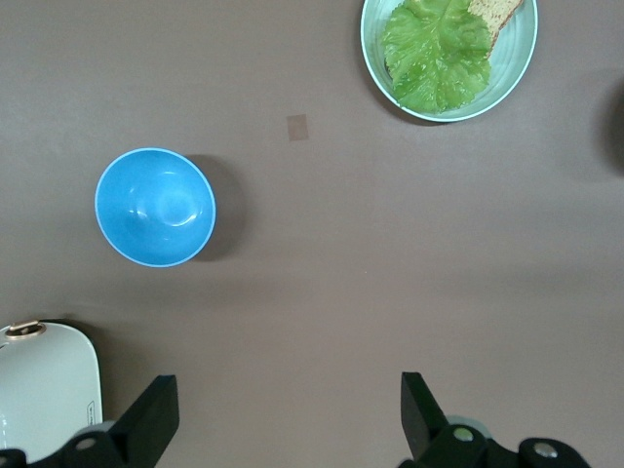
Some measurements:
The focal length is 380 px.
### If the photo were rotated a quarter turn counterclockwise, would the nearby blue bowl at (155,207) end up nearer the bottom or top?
bottom

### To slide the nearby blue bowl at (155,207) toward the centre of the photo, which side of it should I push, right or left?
left

